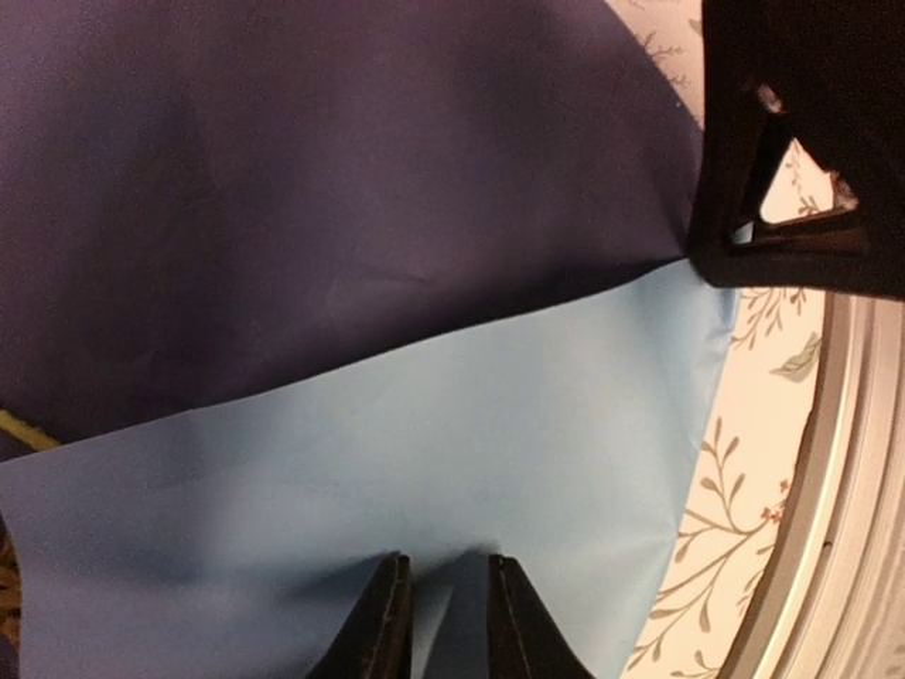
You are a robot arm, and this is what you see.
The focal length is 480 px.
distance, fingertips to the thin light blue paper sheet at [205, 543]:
53mm
